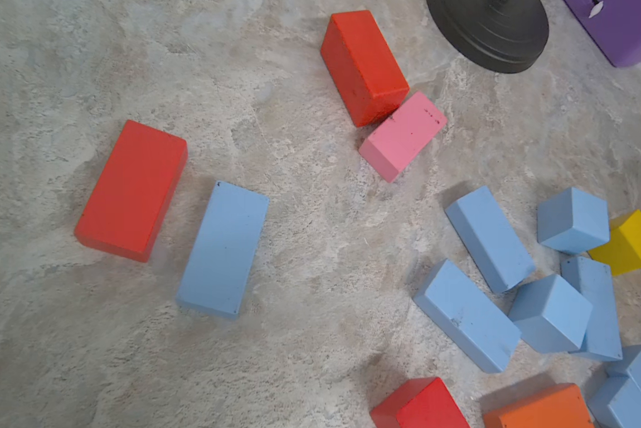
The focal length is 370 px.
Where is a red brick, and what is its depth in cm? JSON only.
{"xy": [134, 191], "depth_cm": 17.1}
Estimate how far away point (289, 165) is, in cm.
21.5
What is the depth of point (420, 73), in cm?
27.0
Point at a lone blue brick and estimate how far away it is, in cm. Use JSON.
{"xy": [223, 250], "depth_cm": 17.5}
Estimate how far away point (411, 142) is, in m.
0.229
